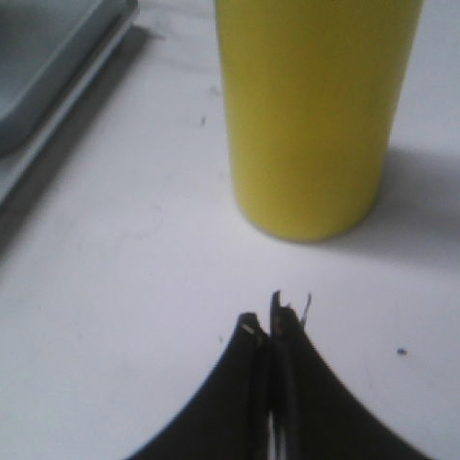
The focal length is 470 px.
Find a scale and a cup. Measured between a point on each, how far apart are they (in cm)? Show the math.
Scale: at (29, 55), depth ~ 21.3 cm
Cup: at (314, 67), depth ~ 13.9 cm
Difference in the image plane ~ 12.3 cm
Depth difference = 21.3 - 13.9 = 7.4 cm
Distance = sqrt(difference in the image plane**2 + depth difference**2) = sqrt(12.3**2 + 7.4**2) = 14.4 cm
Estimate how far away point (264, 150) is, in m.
0.167
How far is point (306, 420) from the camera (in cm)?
7.0
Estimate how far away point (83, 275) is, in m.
0.180
